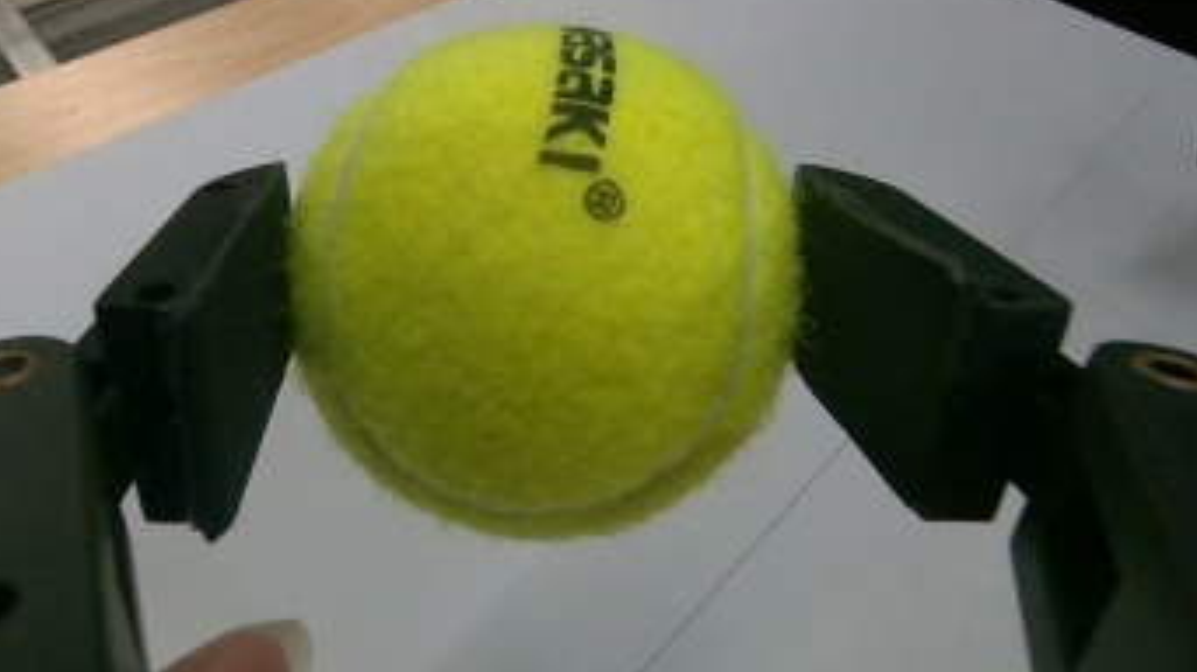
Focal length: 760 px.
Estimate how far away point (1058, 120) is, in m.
0.40
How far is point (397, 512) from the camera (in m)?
0.23
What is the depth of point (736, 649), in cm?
21.5
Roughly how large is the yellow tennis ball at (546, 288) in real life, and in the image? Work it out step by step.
Real size ~ 6.5 cm
Opposite edges: (546, 29), (546, 537)
Size in pixels = 537 - 29 = 508 px
